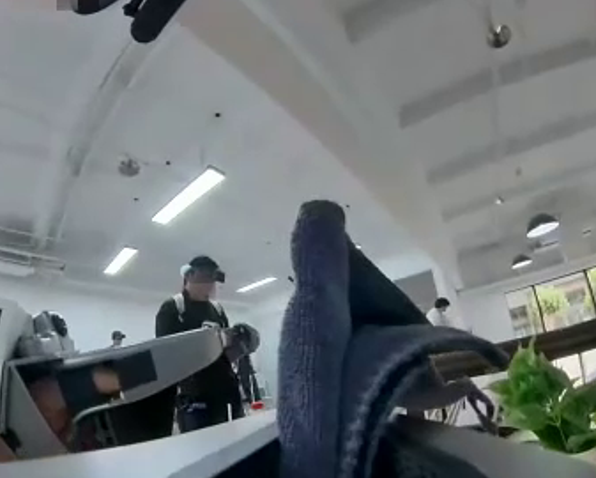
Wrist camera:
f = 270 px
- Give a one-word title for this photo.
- Workspace
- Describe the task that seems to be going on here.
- Someone wearing a headset seems to be operating robotic equipment, perhaps to handle the dark blue fabric-like item in front of the camera.
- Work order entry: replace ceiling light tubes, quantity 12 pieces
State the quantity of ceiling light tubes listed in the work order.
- The work order lists 12 pieces.
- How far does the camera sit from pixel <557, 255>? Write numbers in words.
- four hundred seventy-one centimetres
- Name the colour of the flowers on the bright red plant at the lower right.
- The plant at the lower right is green, not red, and no flowers are plain to see on it.
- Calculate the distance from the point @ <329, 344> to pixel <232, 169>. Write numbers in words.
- three hundred ninety-eight centimetres
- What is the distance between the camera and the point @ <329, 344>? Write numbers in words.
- eight centimetres
